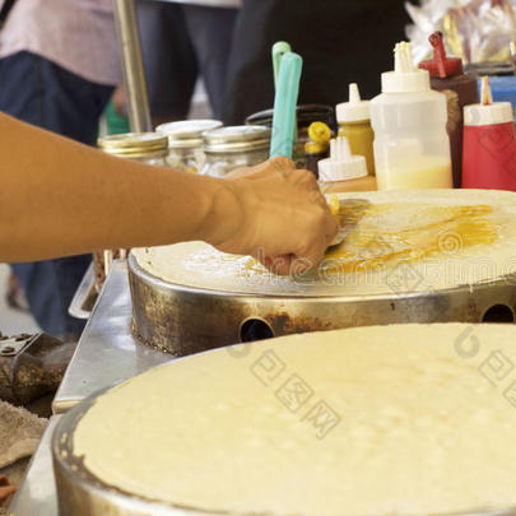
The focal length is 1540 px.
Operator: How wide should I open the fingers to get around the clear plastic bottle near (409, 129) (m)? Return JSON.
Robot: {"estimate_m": 0.071}
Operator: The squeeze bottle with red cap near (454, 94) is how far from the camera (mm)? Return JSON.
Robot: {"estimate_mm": 1638}
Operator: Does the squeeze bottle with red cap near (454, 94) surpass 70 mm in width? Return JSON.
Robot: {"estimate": false}
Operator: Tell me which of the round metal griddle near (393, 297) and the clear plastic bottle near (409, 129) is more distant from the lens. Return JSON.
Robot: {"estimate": "clear plastic bottle"}
